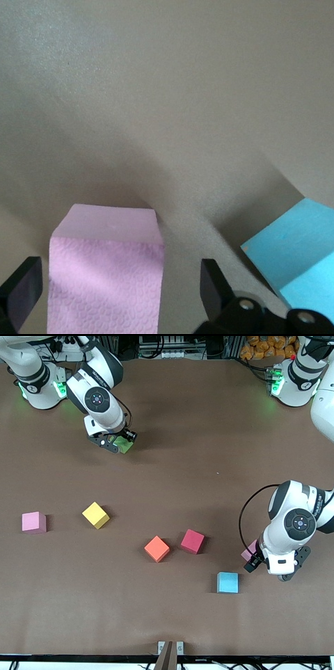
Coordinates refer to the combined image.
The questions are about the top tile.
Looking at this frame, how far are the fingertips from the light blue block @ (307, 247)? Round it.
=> 11 centimeters
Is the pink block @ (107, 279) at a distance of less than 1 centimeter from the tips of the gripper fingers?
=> No
